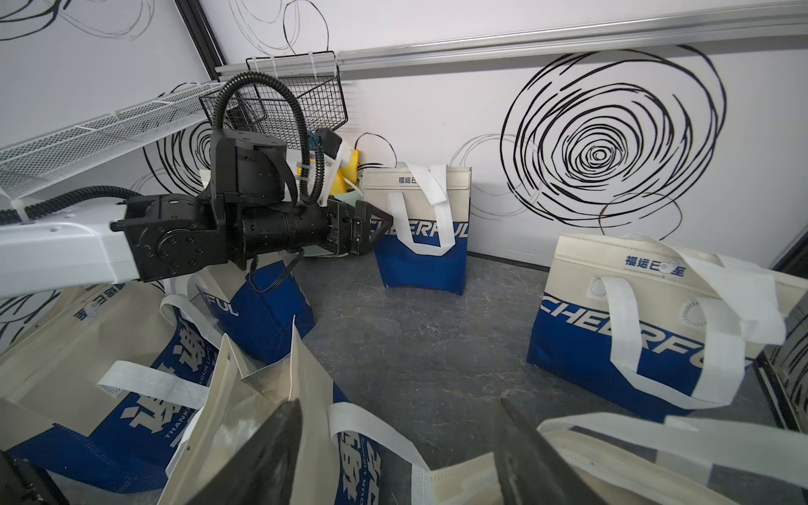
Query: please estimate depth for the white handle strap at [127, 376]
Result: approx. 340 mm
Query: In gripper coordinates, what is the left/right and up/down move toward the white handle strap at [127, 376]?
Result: left 325 mm and down 190 mm
